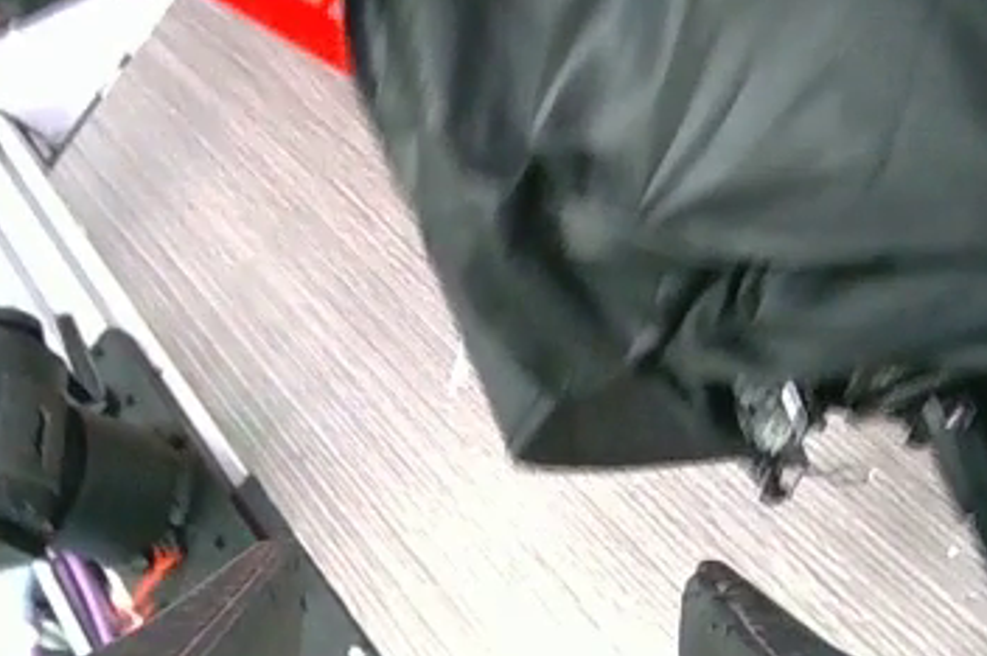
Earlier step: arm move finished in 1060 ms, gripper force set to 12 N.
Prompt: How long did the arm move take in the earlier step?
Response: The arm move took 1060 ms.

Prompt: Could you work out how far sideways the hand needs to shift to line up with the point at (783,141)? Roughly is fine.
Response: 3 cm right.

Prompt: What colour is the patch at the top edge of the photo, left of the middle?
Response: Bright red

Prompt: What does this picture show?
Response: A blurry close view of a pale, streaked surface with a large piece of wrinkled dark material on it, the dark tips of a gripper at the bottom, and some dark equipment at the left.

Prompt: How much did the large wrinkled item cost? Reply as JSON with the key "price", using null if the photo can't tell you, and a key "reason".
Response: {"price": null, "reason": "The photo does not show what the item cost."}

